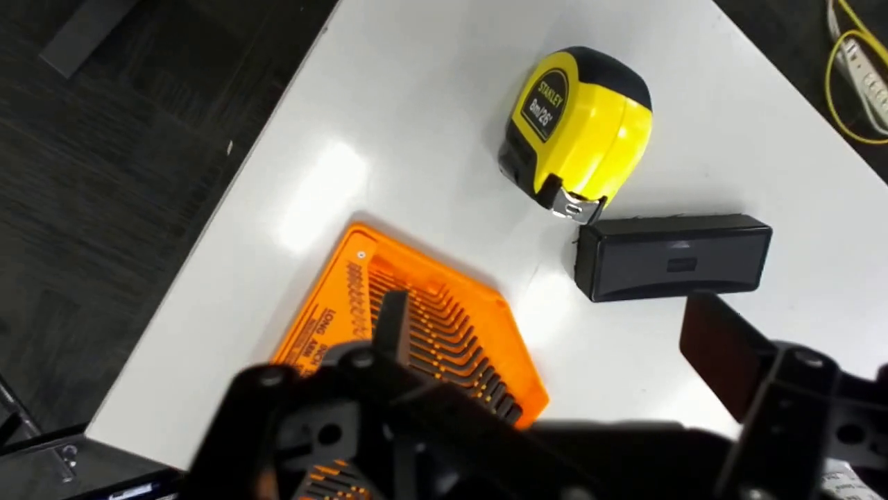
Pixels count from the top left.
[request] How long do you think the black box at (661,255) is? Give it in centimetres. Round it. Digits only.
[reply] 13
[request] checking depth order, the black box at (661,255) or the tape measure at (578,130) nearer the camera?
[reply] tape measure
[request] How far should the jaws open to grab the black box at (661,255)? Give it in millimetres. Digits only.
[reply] 52
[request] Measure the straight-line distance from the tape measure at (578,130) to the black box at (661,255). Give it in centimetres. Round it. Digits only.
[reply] 13
